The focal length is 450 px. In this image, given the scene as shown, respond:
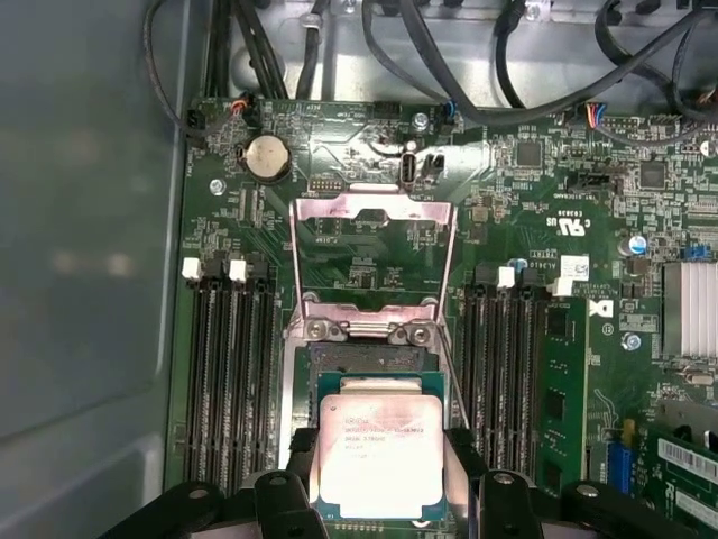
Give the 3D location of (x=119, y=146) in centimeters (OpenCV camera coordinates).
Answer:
(-8.6, -4.6, 16.0)

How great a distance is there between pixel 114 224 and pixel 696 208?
0.821ft

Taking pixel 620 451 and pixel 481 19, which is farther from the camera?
pixel 481 19

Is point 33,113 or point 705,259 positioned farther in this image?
point 705,259

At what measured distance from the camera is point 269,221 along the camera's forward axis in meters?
0.208

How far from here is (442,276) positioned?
0.203 m

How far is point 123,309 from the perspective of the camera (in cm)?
16.8

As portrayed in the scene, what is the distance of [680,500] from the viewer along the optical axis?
0.523 feet

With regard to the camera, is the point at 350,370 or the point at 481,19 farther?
the point at 481,19

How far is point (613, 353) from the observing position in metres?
0.202

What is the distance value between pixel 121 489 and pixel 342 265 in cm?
12.9

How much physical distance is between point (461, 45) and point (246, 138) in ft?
0.391

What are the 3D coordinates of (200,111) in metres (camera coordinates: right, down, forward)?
(-0.072, -0.075, 0.205)

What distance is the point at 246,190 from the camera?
21.0cm

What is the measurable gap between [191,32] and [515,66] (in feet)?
0.529

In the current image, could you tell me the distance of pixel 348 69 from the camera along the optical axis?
0.744 ft

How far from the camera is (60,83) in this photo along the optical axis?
126 mm

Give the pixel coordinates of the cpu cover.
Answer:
[370,207]
